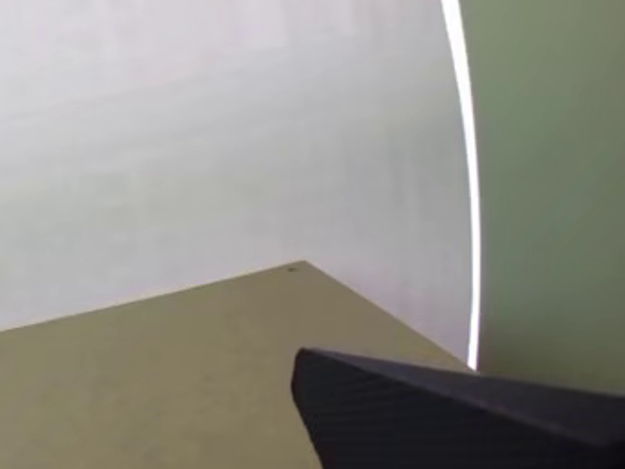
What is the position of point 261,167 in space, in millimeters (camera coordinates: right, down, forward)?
(-51, -67, 626)

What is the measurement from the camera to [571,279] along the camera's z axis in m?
0.764

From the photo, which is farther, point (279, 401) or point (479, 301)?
point (479, 301)

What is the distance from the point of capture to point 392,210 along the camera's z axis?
0.713 meters

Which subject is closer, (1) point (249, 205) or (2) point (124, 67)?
(2) point (124, 67)

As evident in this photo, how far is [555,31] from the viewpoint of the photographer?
0.681 meters

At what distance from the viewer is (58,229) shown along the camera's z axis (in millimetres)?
541

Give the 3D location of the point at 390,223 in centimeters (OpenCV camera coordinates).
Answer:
(9.1, -1.2, 71.5)

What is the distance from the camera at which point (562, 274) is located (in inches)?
30.29

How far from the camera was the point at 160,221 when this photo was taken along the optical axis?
0.585 meters

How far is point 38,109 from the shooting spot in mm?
514

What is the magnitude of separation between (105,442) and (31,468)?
0.046 meters

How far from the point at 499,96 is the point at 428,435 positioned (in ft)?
2.418

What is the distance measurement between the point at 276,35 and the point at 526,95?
33.0cm

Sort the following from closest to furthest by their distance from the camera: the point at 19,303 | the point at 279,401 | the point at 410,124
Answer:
the point at 279,401 < the point at 19,303 < the point at 410,124

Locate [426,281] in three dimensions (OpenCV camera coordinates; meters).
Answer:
(0.143, 0.057, 0.762)

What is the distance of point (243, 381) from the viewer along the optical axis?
40.1 centimetres

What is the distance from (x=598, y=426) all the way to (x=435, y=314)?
0.740 m

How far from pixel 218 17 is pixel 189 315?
289 mm

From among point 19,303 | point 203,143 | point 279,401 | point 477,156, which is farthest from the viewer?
point 477,156

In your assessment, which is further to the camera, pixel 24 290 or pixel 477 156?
pixel 477 156

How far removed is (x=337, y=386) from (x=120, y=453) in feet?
0.892

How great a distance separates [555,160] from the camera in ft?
2.411
